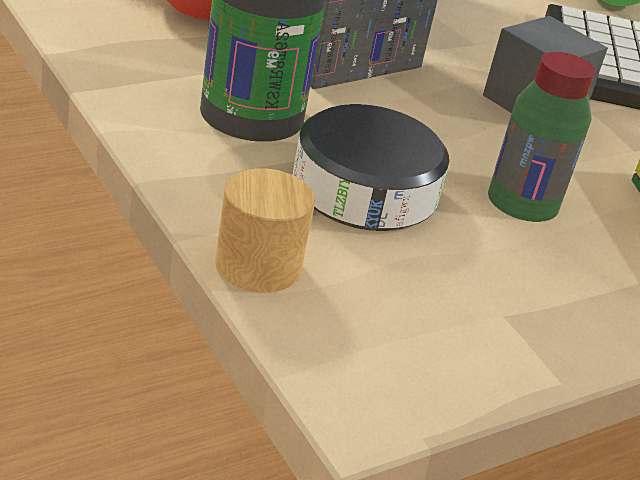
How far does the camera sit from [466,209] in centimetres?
62.7

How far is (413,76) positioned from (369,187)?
0.203m

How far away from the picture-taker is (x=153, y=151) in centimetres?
62.2

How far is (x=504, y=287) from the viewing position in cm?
57.2

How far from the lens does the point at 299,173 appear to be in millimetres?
601

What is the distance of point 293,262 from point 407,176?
0.087 m

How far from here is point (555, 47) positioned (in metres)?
0.705

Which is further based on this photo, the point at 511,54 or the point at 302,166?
the point at 511,54

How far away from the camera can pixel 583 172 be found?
0.684 m

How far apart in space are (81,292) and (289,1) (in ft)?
3.335

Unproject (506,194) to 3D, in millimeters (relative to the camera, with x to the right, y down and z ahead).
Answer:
(107, -26, 625)

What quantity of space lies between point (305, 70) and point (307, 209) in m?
0.144

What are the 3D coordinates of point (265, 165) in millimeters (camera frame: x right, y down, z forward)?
(-32, -43, 630)

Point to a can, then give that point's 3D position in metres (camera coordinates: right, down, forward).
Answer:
(371,166), at (0.028, -0.039, 0.581)

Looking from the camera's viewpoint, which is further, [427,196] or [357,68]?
[357,68]

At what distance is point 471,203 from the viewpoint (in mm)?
633

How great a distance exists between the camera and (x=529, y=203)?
2.036 ft

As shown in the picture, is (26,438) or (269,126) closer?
(269,126)
